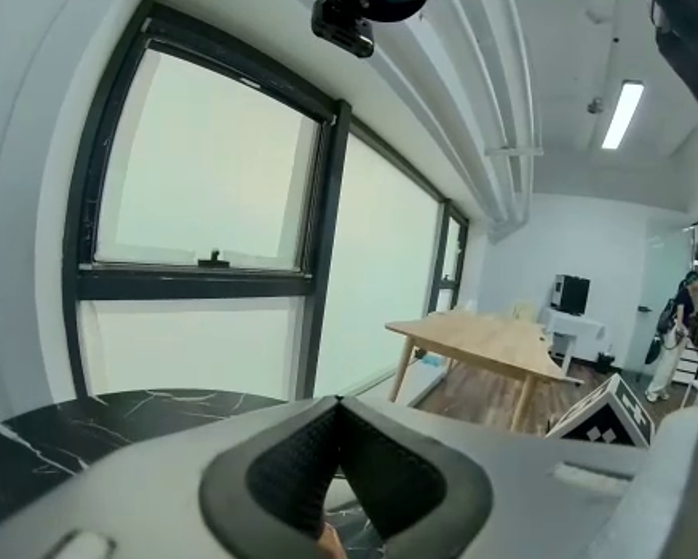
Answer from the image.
The actual distance between point <401, 272> and point <497, 111> is close to 4.2 feet.
Out of point <401, 272> and point <440, 371>, closest to the camera is point <401, 272>.
Relative to the camera, point <428, 275> sits at a depth of 7.6 feet.
Point <398, 307> and point <497, 111> differ in depth, and the closer of them is point <497, 111>.
The range from the camera to point <289, 233> is 3.4 feet.
The camera is separated from point <337, 273> by 4.2 feet.
